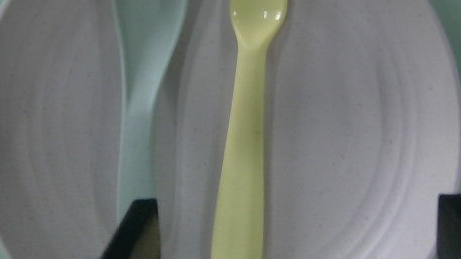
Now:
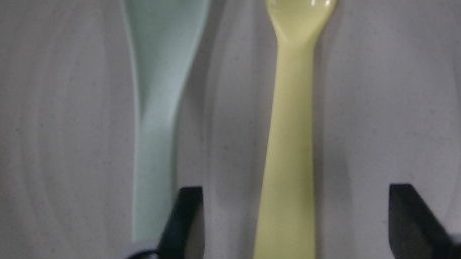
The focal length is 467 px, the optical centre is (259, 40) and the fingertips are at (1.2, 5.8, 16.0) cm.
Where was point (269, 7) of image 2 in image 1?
[232, 18]
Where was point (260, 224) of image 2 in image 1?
[220, 192]
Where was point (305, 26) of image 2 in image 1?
[260, 34]
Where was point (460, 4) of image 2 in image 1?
[381, 20]
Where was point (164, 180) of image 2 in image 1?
[144, 155]
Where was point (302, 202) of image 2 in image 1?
[253, 175]
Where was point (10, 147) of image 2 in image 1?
[19, 125]
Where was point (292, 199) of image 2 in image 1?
[246, 171]
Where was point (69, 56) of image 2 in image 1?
[70, 53]
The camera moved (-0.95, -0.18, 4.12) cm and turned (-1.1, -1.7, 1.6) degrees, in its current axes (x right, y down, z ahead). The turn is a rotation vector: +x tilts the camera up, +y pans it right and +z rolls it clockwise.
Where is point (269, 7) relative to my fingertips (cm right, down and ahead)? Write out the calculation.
Match in image 1: (232, 18)
Lens distortion: small
With the camera's turn undone = (232, 18) rotated by (1.1, 1.7, -1.6) degrees = (245, 10)
Parallax in x = 245 - 269 = -24 px
Pixels from centre = 245 - 259 = -14 px
Depth = (focal length * move right - pixels from centre * move ahead) / parallax = (467 * (-0.95) - (-14) * 4.12) / (-24) = (-443.65 - (-57.68)) / (-24) = -385.97 / (-24) = 16.1 cm
Right of the camera = (x - centre x) * depth / focal length = (269 - 259) * 16.1 / 467 = 0.3 cm
Down from the camera = (y - centre y) * depth / focal length = (7 - 40) * 16.1 / 467 = -1.1 cm
From the fingertips = (right, down, depth) - fingertips = (0.3, -1.1, 16.1) - (1.2, 5.8, 16.0) = (-0.9, -6.9, 0.1) cm
Between the fingers? no
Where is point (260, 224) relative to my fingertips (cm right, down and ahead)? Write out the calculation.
Match in image 1: (220, 192)
Lens distortion: small
With the camera's turn undone = (220, 192) rotated by (1.1, 1.7, -1.6) degrees = (238, 183)
Parallax in y = 183 - 224 = -41 px
Pixels from centre = 183 - 40 = 143 px
Depth = (focal length * move down - pixels from centre * move ahead) / parallax = (467 * (-0.18) - 143 * 4.12) / (-41) = (-84.06 - 589.16) / (-41) = -673.22 / (-41) = 16.4 cm
Right of the camera = (x - centre x) * depth / focal length = (260 - 259) * 16.4 / 467 = 0.0 cm
Down from the camera = (y - centre y) * depth / focal length = (224 - 40) * 16.4 / 467 = 6.5 cm
From the fingertips = (right, down, depth) - fingertips = (0.0, 6.5, 16.4) - (1.2, 5.8, 16.0) = (-1.2, 0.7, 0.4) cm
Between the fingers? yes
